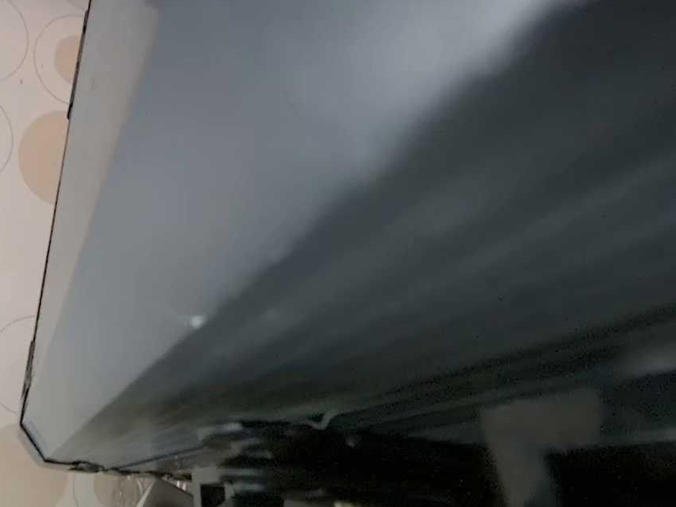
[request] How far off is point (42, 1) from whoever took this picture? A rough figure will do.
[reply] Approximately 56 centimetres
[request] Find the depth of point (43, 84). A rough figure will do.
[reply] Approximately 55 centimetres
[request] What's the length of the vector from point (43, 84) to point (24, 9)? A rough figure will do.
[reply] Approximately 8 centimetres
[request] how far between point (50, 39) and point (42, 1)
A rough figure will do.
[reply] Approximately 4 centimetres
